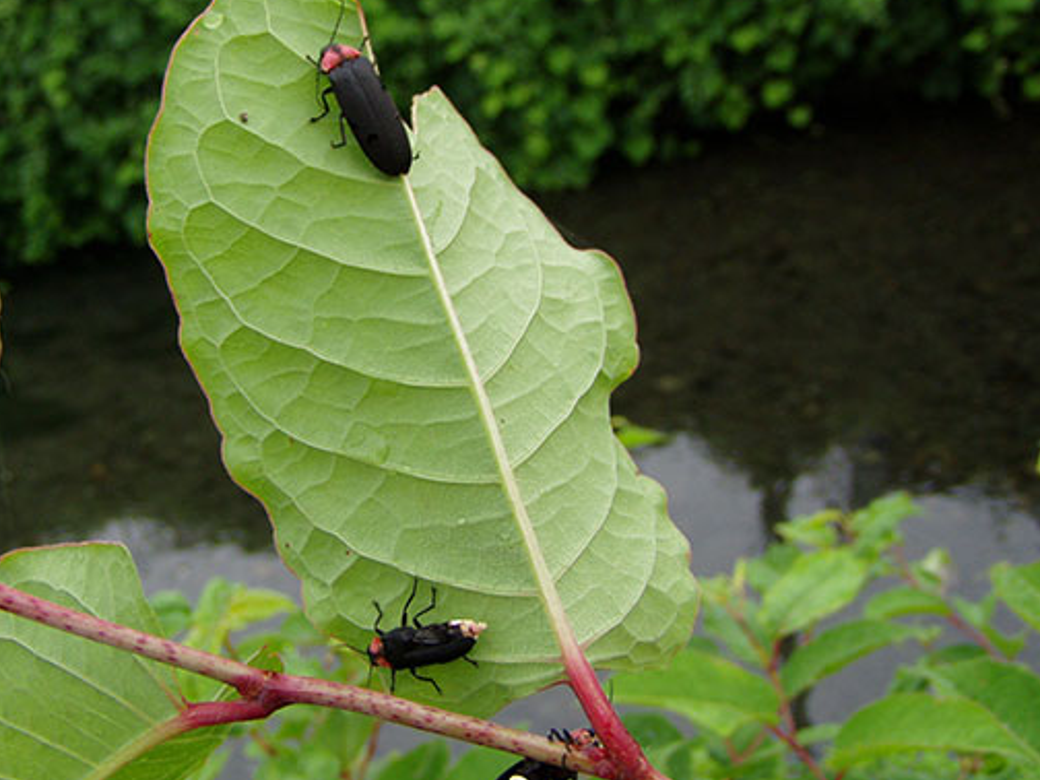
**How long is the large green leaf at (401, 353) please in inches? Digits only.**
3.6

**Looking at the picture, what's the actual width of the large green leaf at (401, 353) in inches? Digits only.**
2.0

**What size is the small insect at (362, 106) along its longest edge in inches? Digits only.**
0.9

